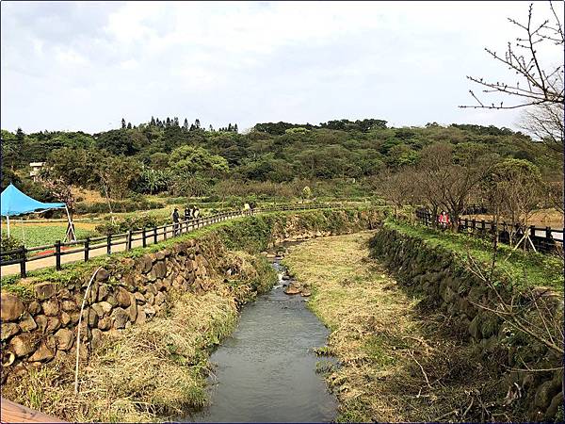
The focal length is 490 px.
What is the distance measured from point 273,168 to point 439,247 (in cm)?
5177

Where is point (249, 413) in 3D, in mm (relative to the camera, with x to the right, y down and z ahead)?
(-636, 3824, 9281)

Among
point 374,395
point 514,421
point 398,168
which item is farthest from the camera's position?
point 398,168

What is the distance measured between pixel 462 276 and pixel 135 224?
1932cm

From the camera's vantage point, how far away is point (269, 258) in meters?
28.7

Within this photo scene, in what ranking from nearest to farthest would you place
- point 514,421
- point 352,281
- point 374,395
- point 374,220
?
point 514,421 → point 374,395 → point 352,281 → point 374,220

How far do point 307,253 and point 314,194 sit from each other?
93.1 feet

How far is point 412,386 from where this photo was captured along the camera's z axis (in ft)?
31.0

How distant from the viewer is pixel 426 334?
41.1 ft

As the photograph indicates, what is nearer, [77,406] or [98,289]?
[77,406]

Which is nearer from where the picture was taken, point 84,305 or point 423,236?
point 84,305

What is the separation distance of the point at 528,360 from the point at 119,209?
37.1m

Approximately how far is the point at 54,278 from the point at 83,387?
2.29 meters

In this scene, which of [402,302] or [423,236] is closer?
[402,302]

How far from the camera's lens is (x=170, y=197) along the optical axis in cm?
5262

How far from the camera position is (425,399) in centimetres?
894

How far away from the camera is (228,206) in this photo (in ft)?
144

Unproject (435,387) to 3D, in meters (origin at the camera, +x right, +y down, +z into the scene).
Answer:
(2.88, 3.30, 9.18)

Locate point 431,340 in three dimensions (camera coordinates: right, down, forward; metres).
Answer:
(3.62, 3.11, 11.82)

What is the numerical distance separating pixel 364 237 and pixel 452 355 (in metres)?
28.5

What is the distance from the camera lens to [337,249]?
3181 centimetres

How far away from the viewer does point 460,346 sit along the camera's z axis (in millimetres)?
10844

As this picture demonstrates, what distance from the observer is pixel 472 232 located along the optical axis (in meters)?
18.9
